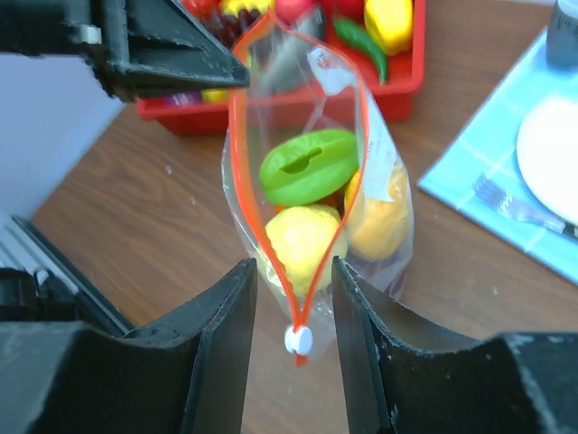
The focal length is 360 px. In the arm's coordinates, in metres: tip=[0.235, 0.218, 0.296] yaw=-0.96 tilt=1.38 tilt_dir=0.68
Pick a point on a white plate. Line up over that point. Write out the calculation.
White plate: pixel (548, 131)
Going straight down, the gripper lands at: (377, 356)
Gap right in the image ≈ 0.229 m
Gap up in the image ≈ 0.238 m
Image right, in the arm's axes = (cos(yaw), sin(yaw)) = (cos(-0.96), sin(-0.96)) = (0.574, -0.819)
Image up, in the arm's axes = (-sin(yaw), cos(yaw)) = (0.819, 0.574)
Move = gap right × image right + gap up × image up = 0.229 × (0.574, -0.819) + 0.238 × (0.819, 0.574) = (0.326, -0.051) m
New position = tip + move = (0.235, 0.218) + (0.326, -0.051) = (0.561, 0.167) m
Distance to move = √(0.326² + (-0.051)²) = 0.330 m
Lined up before moving (within 0.02 m)? 0.330 ≥ 0.02, so no
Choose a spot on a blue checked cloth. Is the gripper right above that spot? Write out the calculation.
Blue checked cloth: pixel (484, 146)
Going straight down, the gripper lands at: (377, 356)
Gap right in the image ≈ 0.159 m
Gap up in the image ≈ 0.236 m
Image right, in the arm's axes = (cos(yaw), sin(yaw)) = (cos(-0.96), sin(-0.96)) = (0.574, -0.819)
Image up, in the arm's axes = (-sin(yaw), cos(yaw)) = (0.819, 0.574)
Move = gap right × image right + gap up × image up = 0.159 × (0.574, -0.819) + 0.236 × (0.819, 0.574) = (0.285, 0.005) m
New position = tip + move = (0.235, 0.218) + (0.285, 0.005) = (0.520, 0.223) m
Distance to move = √(0.285² + 0.005²) = 0.285 m
Lined up (within 0.02 m)? 0.285 ≥ 0.02, so no
